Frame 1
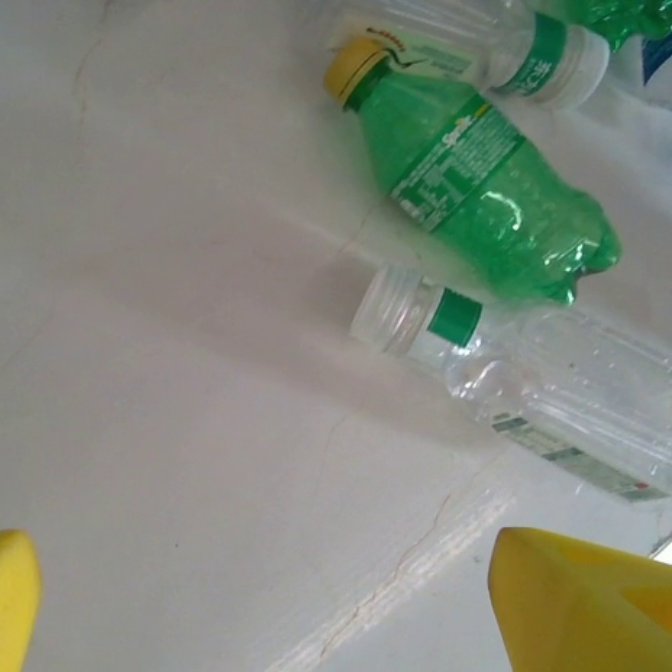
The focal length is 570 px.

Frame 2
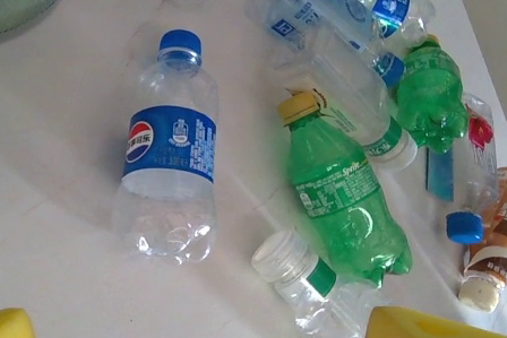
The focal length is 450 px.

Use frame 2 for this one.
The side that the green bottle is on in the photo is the right.
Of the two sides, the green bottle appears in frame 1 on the right.
